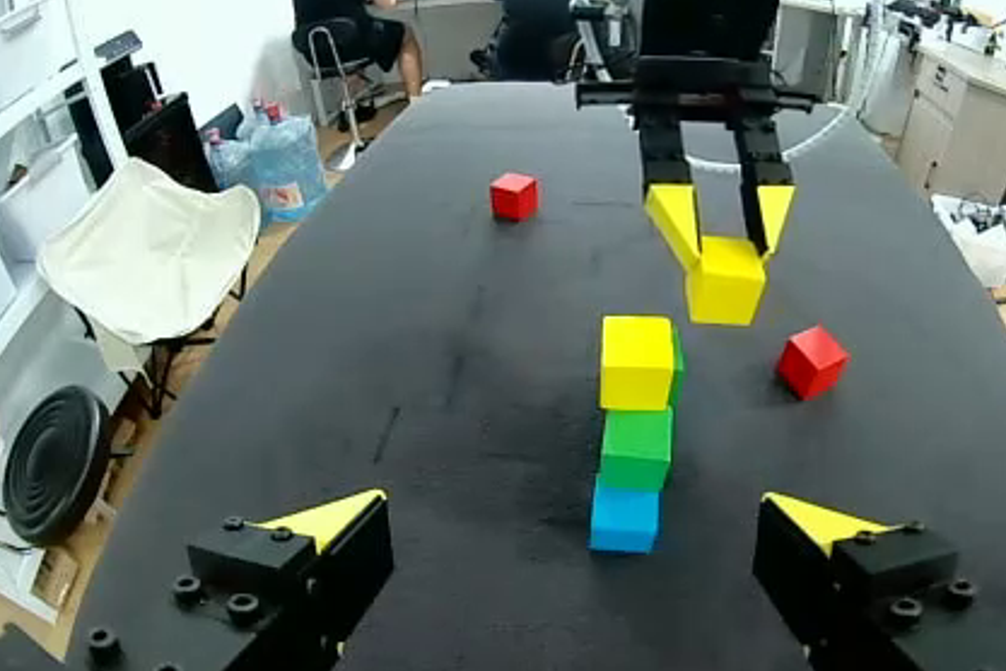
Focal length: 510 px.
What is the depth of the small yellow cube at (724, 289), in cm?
24.0
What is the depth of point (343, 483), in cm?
26.0
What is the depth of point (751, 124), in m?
0.241
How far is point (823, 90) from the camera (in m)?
2.423
